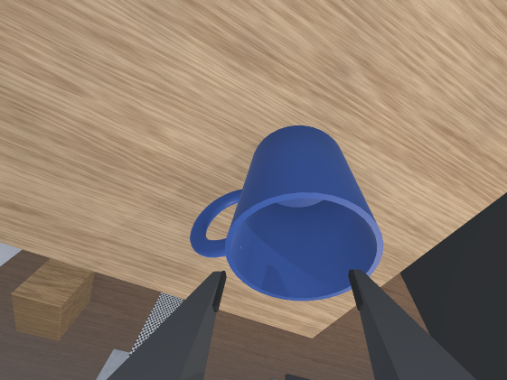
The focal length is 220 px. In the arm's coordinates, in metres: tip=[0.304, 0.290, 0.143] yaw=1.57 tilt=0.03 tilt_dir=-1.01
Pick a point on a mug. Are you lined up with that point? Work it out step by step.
Mug: pixel (295, 229)
Spot straight below the gripper: (288, 175)
Error right in the image ≈ 0.006 m
Error up in the image ≈ -0.034 m
Image right, in the arm's axes = (cos(yaw), sin(yaw)) = (cos(1.57), sin(1.57)) = (0.001, 1.000)
Image up, in the arm's axes = (-sin(yaw), cos(yaw)) = (-1.000, 0.001)
Move = error right * image right + error up * image up = 0.006 * (0.001, 1.000) + (-0.034) * (-1.000, 0.001) = (0.034, 0.006) m
Goal = tip + move = (0.304, 0.290) + (0.034, 0.006) = (0.338, 0.296) m
Distance to move = sqrt(0.034^2 + 0.006^2) = 0.035 m
Lined up (within 0.02 m)? 0.035 >= 0.02, so no
